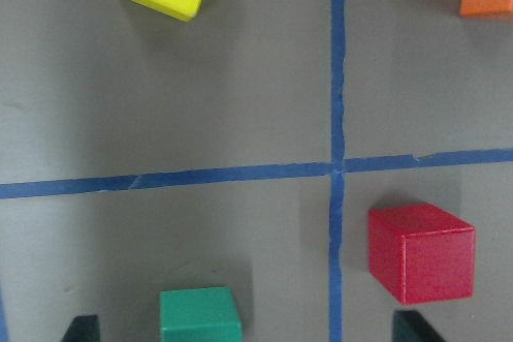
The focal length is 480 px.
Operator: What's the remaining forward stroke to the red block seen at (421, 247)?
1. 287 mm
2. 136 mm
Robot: 2.
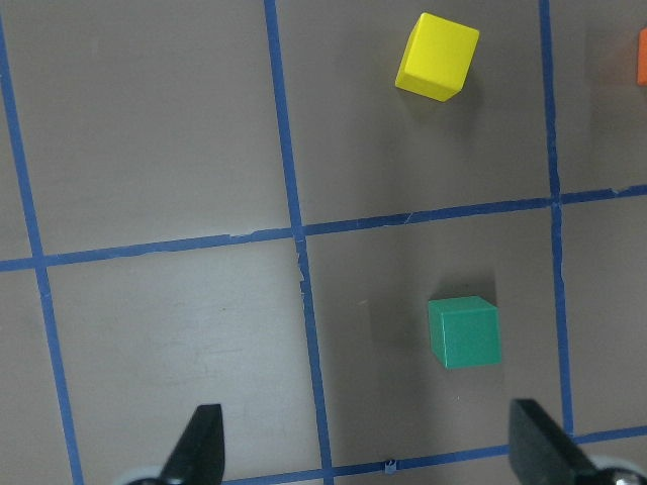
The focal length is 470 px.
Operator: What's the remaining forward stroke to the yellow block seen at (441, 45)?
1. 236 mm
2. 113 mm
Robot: 1.
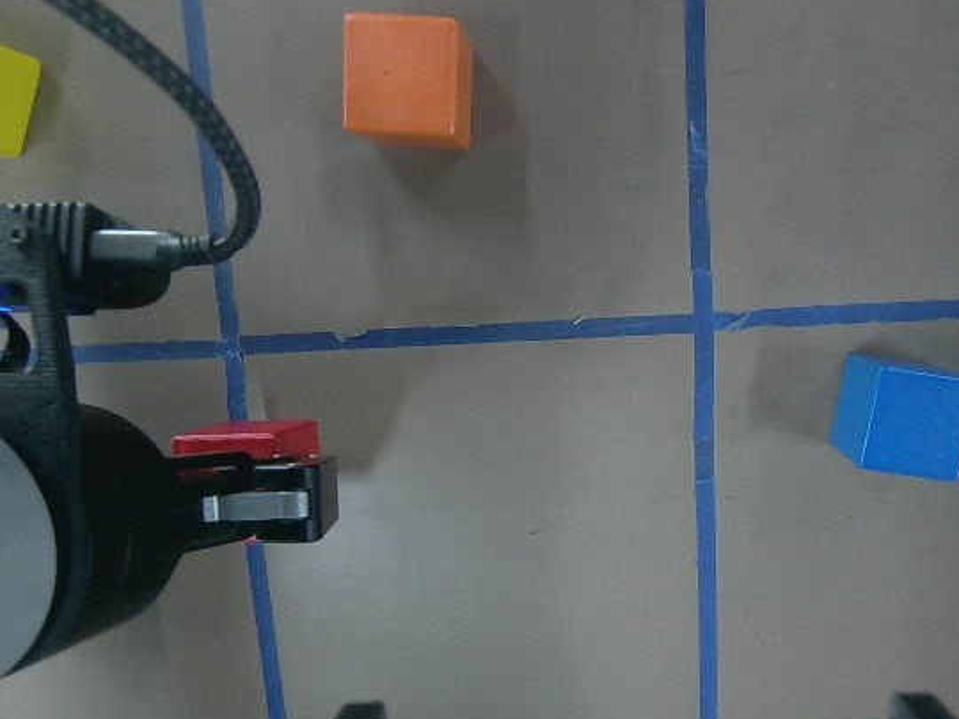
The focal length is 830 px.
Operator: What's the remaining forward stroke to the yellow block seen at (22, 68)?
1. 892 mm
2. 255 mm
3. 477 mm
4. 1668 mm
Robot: 2.
